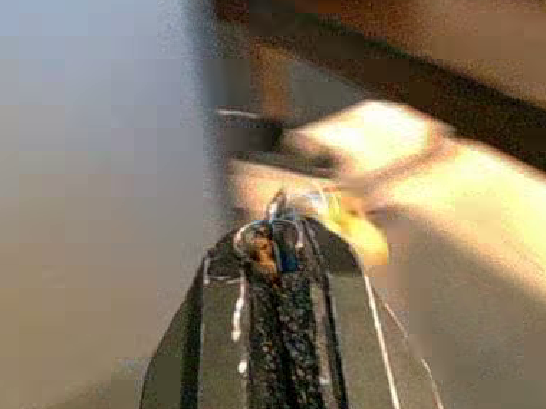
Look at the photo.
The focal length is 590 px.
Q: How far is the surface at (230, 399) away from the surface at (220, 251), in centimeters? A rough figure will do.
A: 3 centimeters.
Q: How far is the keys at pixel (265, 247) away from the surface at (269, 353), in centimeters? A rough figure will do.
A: 2 centimeters.
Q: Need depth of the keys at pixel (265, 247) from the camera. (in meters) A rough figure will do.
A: 0.09 meters.
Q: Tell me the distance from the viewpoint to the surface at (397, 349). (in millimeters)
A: 73 millimeters.
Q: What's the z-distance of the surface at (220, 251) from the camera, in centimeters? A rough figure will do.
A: 9 centimeters.
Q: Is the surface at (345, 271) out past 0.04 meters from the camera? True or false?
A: True.
